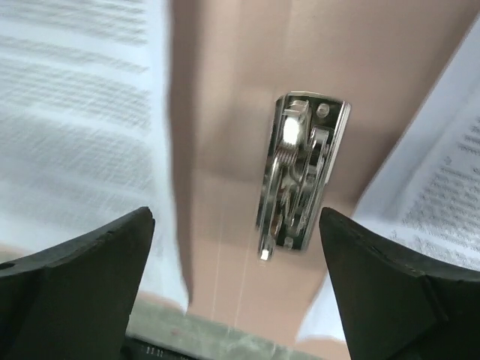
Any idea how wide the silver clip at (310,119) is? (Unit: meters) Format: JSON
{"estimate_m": 0.034}
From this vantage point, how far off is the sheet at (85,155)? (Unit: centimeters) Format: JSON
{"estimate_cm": 19.4}
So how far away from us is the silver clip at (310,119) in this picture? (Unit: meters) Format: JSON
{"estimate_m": 0.144}
